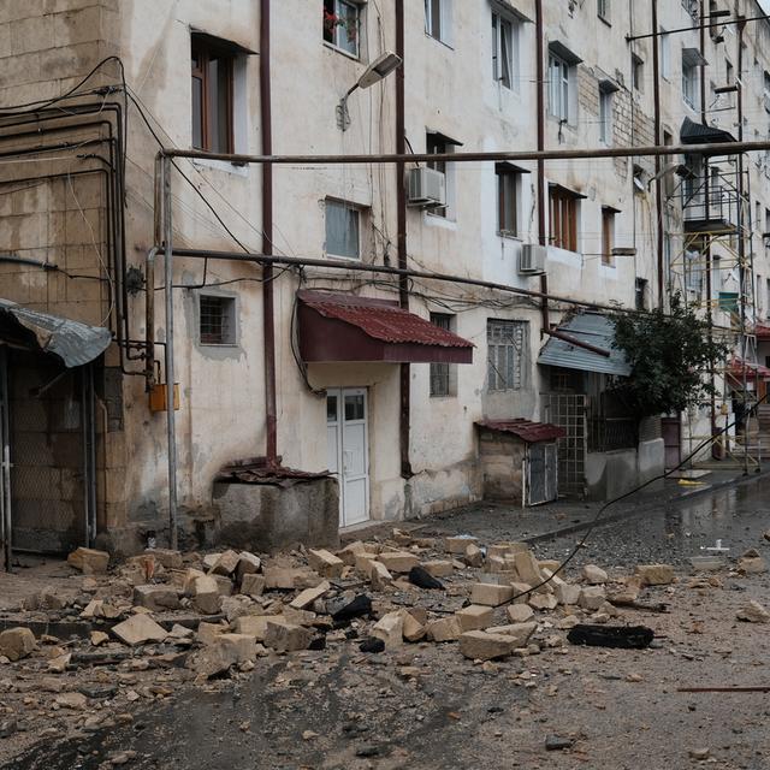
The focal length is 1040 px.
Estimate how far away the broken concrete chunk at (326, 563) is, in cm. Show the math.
Edge pixels: (308, 553), (342, 572)
Physical size ~ 39.7 cm
Apparent size = sqrt((342 - 308)**2 + (572 - 553)**2) = 39 px
Distance from the camera = focal length * physical size / apparent size = 1040 * 39.7 / 39 = 1058.7 cm
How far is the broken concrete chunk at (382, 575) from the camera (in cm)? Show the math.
Edge pixels: (377, 561), (377, 591)
Physical size ~ 29.0 cm
Apparent size = 591 - 561 = 30 px
Distance from the camera = focal length * physical size / apparent size = 1040 * 29.0 / 30 = 1005.3 cm
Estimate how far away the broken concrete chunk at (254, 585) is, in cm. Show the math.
Edge pixels: (240, 585), (265, 585)
Physical size ~ 23.2 cm
Apparent size = 265 - 240 = 25 px
Distance from the camera = focal length * physical size / apparent size = 1040 * 23.2 / 25 = 965.1 cm
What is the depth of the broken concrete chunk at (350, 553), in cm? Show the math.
Edge pixels: (341, 560), (364, 543)
Physical size ~ 30.2 cm
Apparent size = sqrt((364 - 341)**2 + (560 - 543)**2) = 29 px
Distance from the camera = focal length * physical size / apparent size = 1040 * 30.2 / 29 = 1083.0 cm
